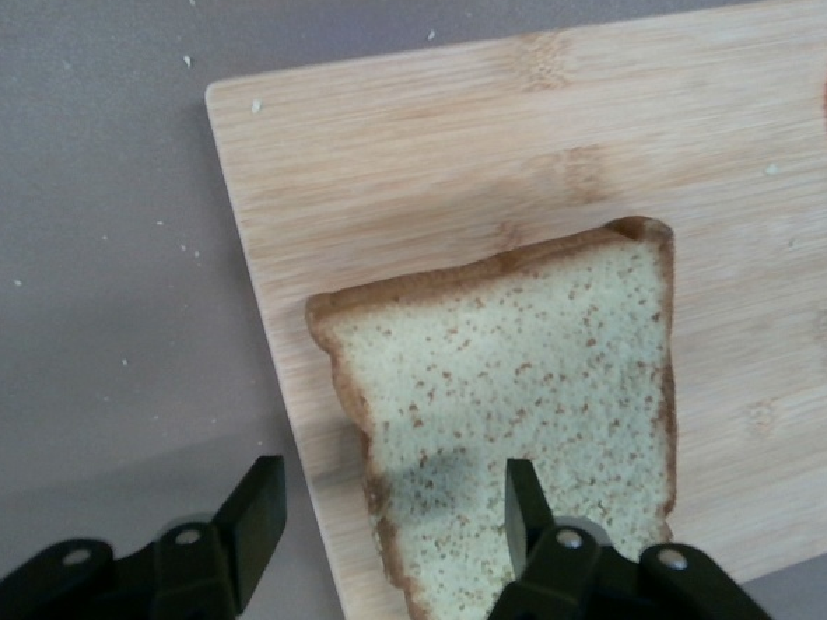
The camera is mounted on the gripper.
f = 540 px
Q: how far forward must the claw go to be level with the cutting board seen at x=372, y=168
Reply in plain English.
A: Approximately 0.9 cm.
Q: The plain brown bread slice seen at x=529, y=353 — how far ahead of the fingertips along the approach axis? Reply in plain English.
A: I'd say 0.8 cm.
Q: how much do we translate the arm in the plane normal to the approach direction to target the plain brown bread slice seen at x=529, y=353
Reply in plain English.
A: 4.0 cm right and 3.8 cm up.
Q: need to line up on the cutting board seen at x=372, y=168, how much each way
Reply in plain English.
A: Translate 0.8 cm left and 9.5 cm up.
